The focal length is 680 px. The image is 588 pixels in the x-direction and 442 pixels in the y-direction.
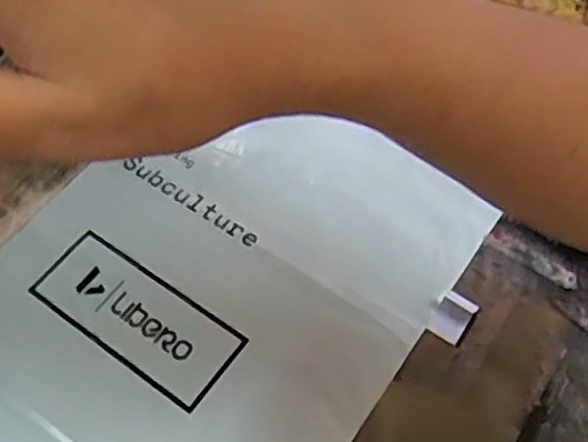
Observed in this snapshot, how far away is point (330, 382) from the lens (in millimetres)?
525

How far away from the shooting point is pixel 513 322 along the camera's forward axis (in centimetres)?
53.6

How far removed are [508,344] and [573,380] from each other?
53 mm

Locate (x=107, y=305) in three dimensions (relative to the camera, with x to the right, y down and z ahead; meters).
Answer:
(-0.152, 0.070, 0.562)

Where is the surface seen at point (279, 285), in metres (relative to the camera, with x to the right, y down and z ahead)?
(-0.012, 0.053, 0.559)

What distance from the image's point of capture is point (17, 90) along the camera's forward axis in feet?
0.549

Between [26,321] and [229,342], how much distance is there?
16.8 cm

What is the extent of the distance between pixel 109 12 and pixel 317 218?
427mm

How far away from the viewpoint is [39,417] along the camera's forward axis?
20.49 inches

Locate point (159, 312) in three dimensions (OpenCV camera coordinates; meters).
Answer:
(-0.109, 0.075, 0.557)

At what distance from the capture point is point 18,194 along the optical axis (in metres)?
0.194

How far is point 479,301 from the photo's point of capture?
54.6cm

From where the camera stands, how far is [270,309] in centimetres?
55.3

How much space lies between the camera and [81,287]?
0.571 m

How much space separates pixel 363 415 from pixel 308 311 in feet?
0.305

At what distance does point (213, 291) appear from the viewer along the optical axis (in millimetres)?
564
